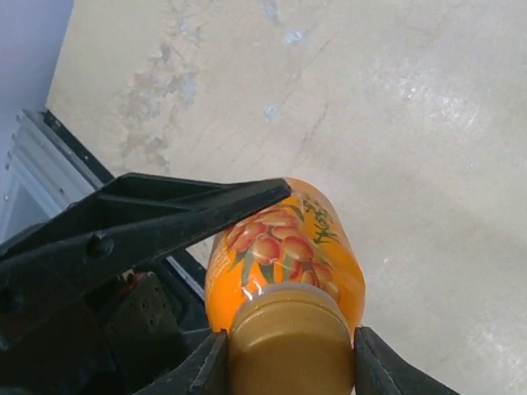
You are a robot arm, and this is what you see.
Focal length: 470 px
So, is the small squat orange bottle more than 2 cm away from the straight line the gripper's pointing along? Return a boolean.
False

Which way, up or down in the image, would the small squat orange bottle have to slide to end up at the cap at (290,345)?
Down.

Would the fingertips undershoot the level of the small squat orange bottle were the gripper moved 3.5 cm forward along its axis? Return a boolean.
False

